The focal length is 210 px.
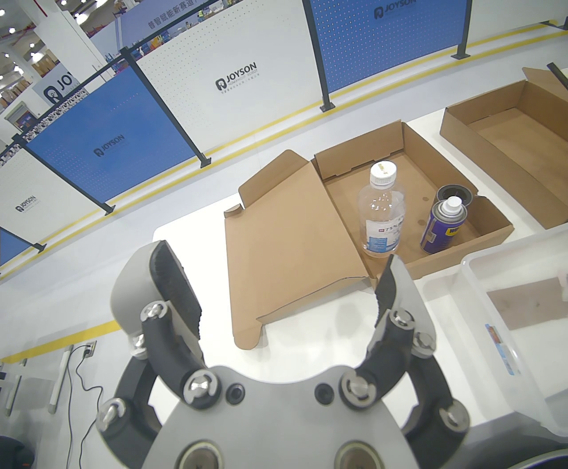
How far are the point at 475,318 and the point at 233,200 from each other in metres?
0.564

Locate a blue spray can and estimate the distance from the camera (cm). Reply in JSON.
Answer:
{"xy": [442, 224], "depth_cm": 29.3}

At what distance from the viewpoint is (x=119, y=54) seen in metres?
1.622

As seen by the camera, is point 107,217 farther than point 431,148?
Yes

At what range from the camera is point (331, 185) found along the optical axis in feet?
1.686

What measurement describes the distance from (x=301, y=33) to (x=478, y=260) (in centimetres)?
233.7

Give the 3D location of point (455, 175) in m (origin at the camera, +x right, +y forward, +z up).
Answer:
(0.310, 0.361, 0.122)

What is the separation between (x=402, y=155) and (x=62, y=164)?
319.5cm

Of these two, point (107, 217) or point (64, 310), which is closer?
point (64, 310)

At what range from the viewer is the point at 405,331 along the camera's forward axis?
0.253 feet

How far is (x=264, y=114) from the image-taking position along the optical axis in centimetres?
221.4

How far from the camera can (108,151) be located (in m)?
2.161

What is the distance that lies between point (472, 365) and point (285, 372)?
0.269 m

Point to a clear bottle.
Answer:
[381,209]

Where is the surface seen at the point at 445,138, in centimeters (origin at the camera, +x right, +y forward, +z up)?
(38.5, 47.2, 24.7)

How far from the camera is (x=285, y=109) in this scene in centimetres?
221.1

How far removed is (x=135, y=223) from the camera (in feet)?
7.407

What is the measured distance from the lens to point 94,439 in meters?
1.124

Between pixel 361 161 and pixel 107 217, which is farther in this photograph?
pixel 107 217
